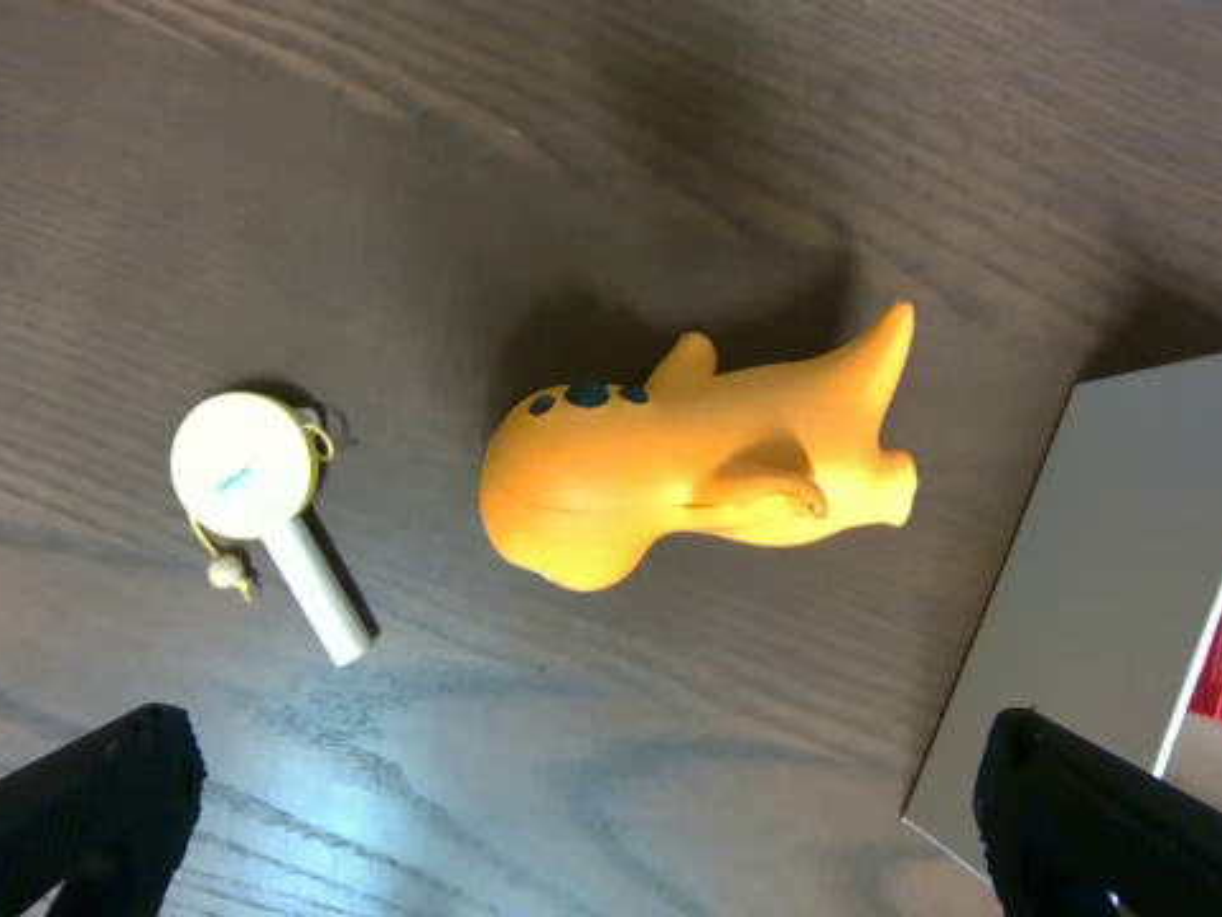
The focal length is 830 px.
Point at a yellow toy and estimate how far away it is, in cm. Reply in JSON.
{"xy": [737, 457], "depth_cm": 24.8}
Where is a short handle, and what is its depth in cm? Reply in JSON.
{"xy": [291, 543], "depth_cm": 28.5}
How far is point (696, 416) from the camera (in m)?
0.253
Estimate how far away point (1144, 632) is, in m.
0.245
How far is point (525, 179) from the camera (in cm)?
31.3
